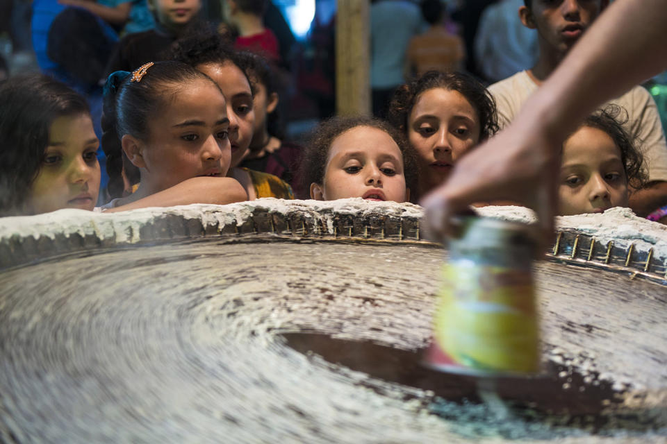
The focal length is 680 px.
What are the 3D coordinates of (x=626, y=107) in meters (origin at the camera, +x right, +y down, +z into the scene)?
(0.97, -0.38, 2.25)

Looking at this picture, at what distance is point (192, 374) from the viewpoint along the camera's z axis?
27.3 inches

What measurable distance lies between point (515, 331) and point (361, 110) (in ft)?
9.82

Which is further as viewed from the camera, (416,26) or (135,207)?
(416,26)

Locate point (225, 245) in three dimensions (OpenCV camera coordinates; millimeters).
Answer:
(-190, 41, 1191)

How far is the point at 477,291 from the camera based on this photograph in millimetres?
640

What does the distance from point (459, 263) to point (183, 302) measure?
40 cm

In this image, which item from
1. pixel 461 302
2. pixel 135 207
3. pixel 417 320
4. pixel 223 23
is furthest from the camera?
pixel 223 23

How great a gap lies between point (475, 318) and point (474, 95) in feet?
4.98

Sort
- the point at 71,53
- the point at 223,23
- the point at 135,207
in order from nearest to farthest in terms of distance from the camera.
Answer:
the point at 135,207, the point at 71,53, the point at 223,23

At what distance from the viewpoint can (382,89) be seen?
12.7ft

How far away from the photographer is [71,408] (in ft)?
2.02

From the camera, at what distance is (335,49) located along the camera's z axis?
376cm

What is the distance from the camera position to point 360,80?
3.61m

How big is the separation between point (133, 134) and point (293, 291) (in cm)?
87

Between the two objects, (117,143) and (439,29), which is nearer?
(117,143)

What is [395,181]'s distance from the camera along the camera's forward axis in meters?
1.75

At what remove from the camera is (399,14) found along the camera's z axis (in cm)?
379

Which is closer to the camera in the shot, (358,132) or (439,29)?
(358,132)

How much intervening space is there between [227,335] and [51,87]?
0.96 m

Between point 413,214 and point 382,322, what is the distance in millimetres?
495

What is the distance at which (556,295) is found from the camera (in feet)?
3.44

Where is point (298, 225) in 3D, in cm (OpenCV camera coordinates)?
(-7, 1, 132)
